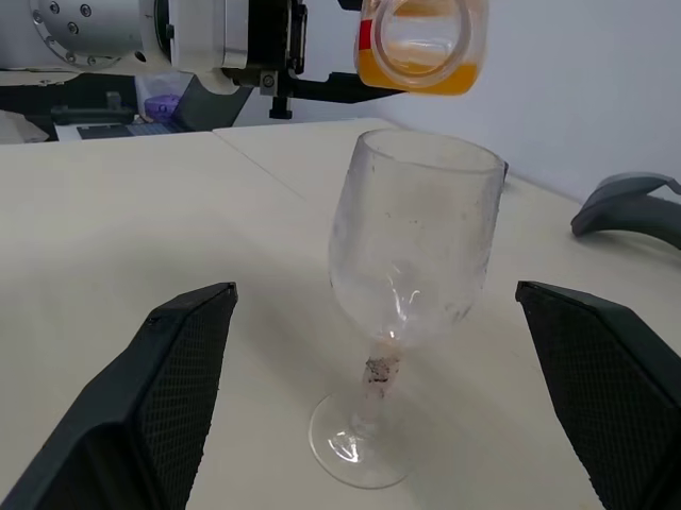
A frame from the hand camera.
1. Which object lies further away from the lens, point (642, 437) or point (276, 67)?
Point (276, 67).
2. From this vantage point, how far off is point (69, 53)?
Around 23.3 cm.
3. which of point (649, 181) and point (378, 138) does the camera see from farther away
Point (649, 181).
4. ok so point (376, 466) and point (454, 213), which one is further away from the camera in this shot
Point (376, 466).
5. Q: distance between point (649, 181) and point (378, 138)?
Around 45.8 cm.
